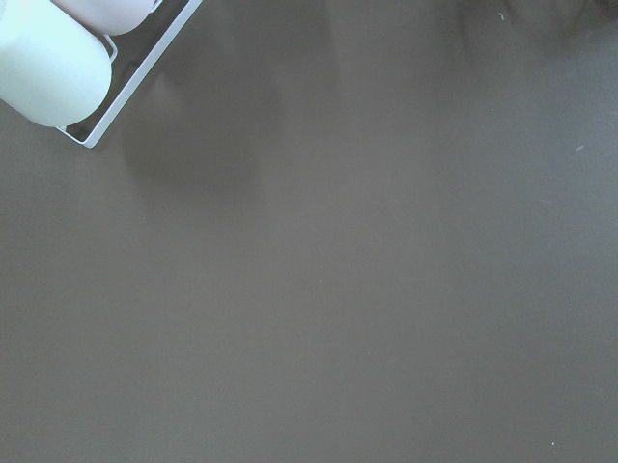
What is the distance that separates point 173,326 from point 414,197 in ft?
0.768

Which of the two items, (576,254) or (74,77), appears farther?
(576,254)

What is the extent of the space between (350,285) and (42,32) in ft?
0.931

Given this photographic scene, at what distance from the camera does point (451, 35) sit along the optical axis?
40.6cm

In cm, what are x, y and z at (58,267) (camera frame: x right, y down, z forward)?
(-21.6, 2.9, 38.6)

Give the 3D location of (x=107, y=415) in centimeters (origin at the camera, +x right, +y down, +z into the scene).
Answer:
(-16.8, 15.1, 37.3)

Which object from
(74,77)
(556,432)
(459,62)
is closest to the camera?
(74,77)

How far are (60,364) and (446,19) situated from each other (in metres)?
0.453

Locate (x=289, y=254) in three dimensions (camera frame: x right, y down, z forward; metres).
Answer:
(-0.017, 0.017, 0.384)

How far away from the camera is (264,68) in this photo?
402 mm

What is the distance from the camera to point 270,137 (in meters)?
0.395

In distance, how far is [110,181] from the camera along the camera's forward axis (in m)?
0.393

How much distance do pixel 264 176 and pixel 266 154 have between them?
0.019 meters

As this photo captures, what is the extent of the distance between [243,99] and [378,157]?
5.10 inches

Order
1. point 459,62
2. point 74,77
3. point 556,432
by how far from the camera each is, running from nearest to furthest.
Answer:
point 74,77, point 556,432, point 459,62

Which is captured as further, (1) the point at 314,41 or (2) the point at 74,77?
(1) the point at 314,41

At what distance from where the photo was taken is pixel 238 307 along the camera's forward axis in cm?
38.0

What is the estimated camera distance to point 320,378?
37.4cm

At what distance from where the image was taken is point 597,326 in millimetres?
380

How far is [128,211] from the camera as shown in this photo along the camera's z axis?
390 millimetres

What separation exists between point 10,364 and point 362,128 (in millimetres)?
363

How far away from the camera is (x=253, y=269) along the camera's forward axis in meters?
0.383
